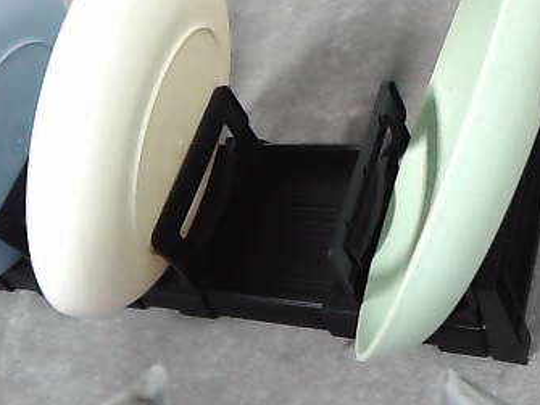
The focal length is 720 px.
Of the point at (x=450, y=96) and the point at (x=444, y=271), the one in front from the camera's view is the point at (x=444, y=271).
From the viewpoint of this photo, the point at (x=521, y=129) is 21.7 centimetres away.
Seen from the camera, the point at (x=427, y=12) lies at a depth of 48.0 centimetres.
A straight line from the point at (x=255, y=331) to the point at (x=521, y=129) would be 22.4 centimetres long.
